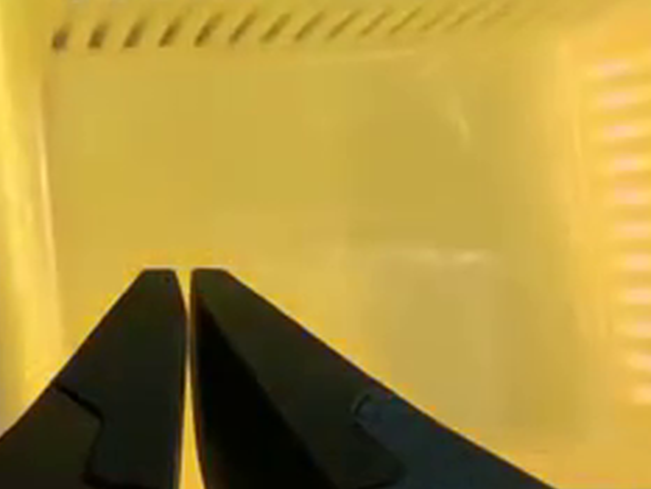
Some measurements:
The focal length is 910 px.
Figure out whether the yellow basket at <431, 199> or the surface at <314, 470> is nearer the camera.
1) the yellow basket at <431, 199> 2) the surface at <314, 470>
Answer:
2
Looking at this photo, what's the depth of the surface at <213, 364>?
1) 4.8 cm 2) 17.0 cm 3) 9.1 cm
Answer:
3
How far off is the surface at <199, 311> from whoever took this picture?
1) 32.5 cm 2) 9.6 cm 3) 17.6 cm 4) 5.2 cm
Answer:
2
Tell me the distance between the camera and the surface at <188, 199>.
1) 52.9 cm 2) 31.6 cm 3) 18.9 cm 4) 11.3 cm
Answer:
3
What's the depth to the surface at <621, 459>?
1) 14.4 cm 2) 22.6 cm
Answer:
2
